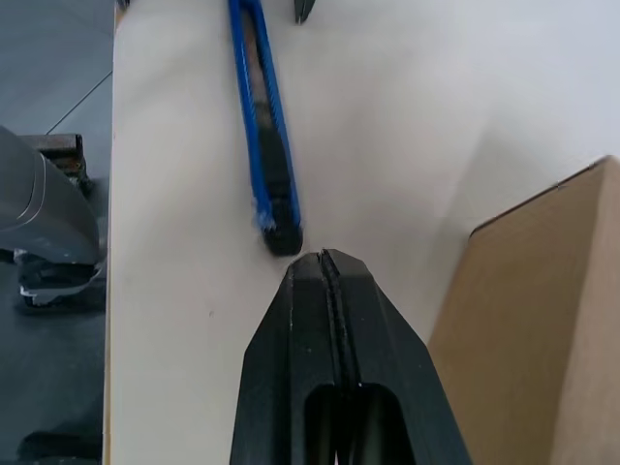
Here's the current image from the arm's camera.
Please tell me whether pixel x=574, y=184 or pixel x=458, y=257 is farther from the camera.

Farther: pixel x=458, y=257

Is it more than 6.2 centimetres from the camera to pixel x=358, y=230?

yes

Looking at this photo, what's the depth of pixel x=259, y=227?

It's 13 centimetres away.

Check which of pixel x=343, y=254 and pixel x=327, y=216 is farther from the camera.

I think pixel x=327, y=216.

